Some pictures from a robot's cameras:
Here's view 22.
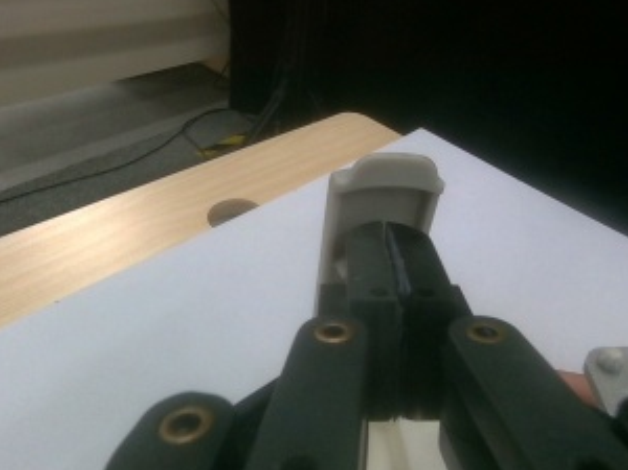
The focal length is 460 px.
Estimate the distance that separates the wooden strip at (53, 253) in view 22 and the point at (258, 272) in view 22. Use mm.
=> 155 mm
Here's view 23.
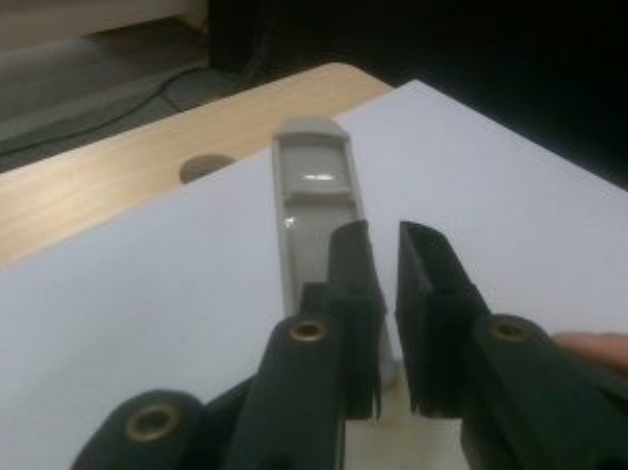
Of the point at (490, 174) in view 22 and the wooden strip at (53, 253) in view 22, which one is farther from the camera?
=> the point at (490, 174) in view 22
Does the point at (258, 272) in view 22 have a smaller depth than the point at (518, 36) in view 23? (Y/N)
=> Y
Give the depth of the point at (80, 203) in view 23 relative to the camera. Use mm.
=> 318 mm
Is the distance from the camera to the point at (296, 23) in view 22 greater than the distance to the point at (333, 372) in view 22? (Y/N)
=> Y
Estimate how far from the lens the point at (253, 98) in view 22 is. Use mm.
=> 1643 mm
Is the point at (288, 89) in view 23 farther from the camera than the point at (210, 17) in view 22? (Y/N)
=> N
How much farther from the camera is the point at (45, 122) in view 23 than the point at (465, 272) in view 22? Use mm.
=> 1115 mm
